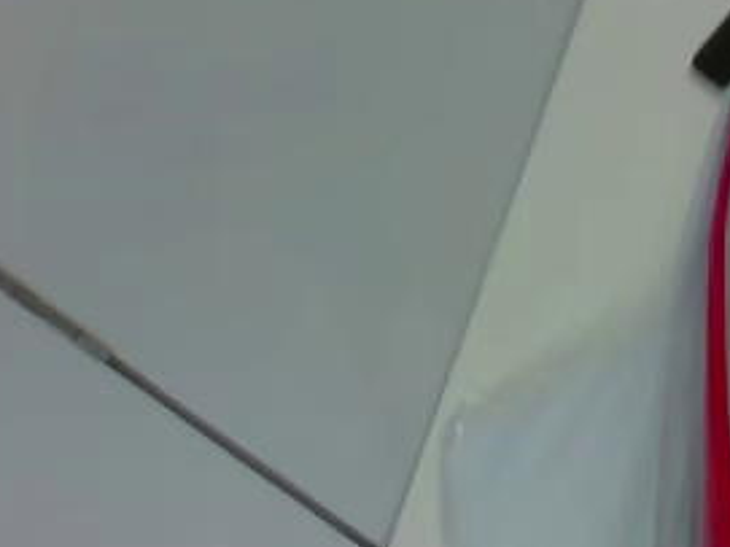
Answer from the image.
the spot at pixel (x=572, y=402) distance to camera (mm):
470
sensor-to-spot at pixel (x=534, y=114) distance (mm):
547
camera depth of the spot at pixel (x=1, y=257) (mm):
390
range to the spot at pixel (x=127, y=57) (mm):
418
